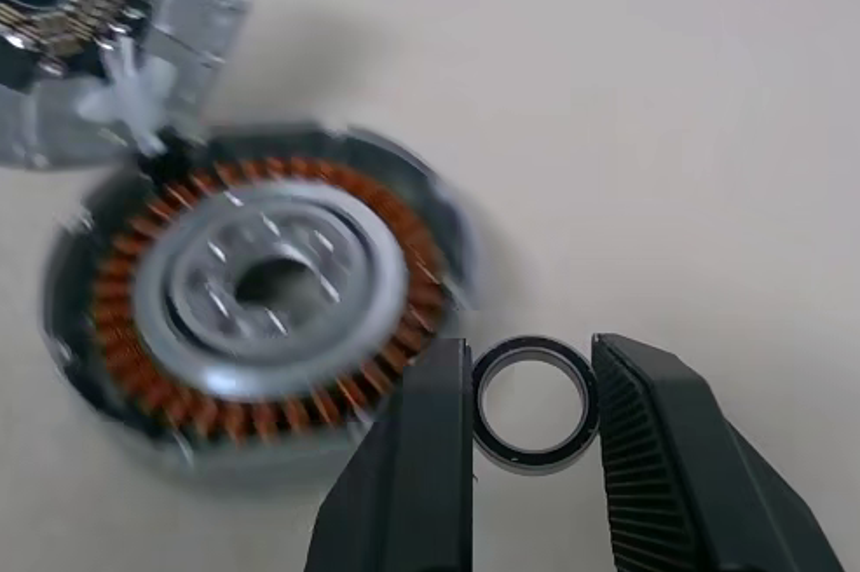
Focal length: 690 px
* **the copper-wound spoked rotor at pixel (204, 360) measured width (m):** 0.076
